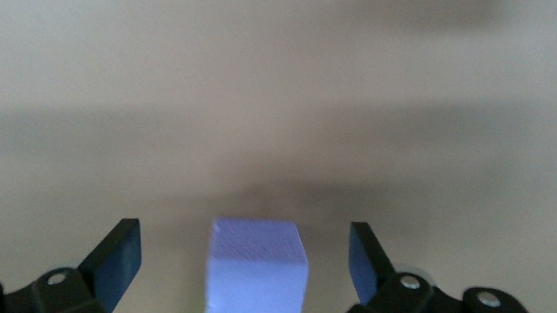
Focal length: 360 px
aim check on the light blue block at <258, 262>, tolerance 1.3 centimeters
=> no
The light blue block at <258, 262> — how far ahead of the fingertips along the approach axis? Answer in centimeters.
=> 3.5
